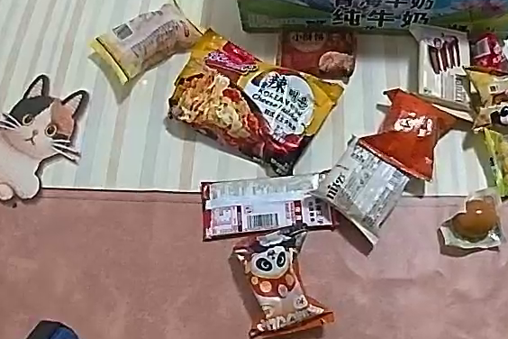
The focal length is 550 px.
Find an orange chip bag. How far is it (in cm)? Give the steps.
Pixel: (412, 132)
Endpoints: (393, 162), (428, 100)
Apparent size = √((428 - 393)² + (162 - 100)²) = 71 px
True size ≈ 7.6 cm
Distance from the camera = focal length × true size / apparent size = 550 × 7.6 / 71 = 58.9 cm
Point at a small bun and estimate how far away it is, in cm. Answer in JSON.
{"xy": [473, 223], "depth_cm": 53.9}
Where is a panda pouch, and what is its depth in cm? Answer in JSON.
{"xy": [276, 284], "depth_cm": 50.1}
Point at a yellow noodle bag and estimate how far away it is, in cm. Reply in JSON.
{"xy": [253, 101], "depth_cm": 57.8}
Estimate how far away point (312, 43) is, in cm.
63.8
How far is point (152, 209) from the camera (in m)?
0.564
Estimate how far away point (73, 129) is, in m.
0.603
